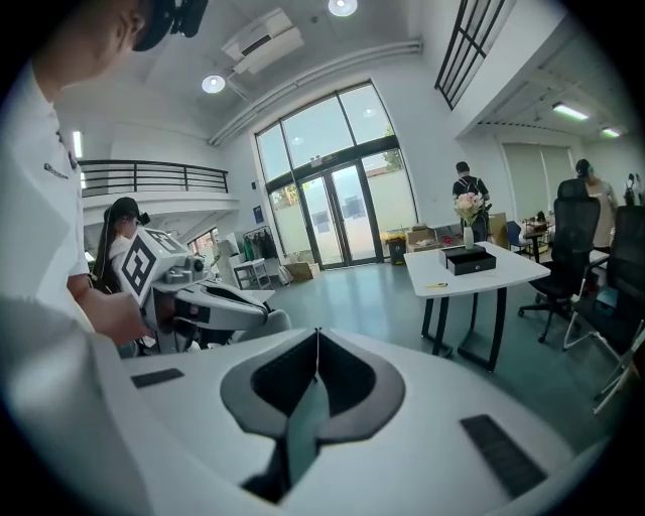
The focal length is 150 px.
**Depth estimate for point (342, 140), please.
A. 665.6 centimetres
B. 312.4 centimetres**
B. 312.4 centimetres

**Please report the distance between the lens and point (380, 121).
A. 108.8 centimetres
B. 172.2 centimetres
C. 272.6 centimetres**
C. 272.6 centimetres

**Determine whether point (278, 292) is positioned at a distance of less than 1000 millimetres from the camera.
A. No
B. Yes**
A. No

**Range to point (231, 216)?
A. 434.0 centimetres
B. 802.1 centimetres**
A. 434.0 centimetres

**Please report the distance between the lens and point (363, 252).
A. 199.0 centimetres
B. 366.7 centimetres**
B. 366.7 centimetres

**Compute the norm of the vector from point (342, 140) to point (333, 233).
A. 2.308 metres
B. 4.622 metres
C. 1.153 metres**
A. 2.308 metres

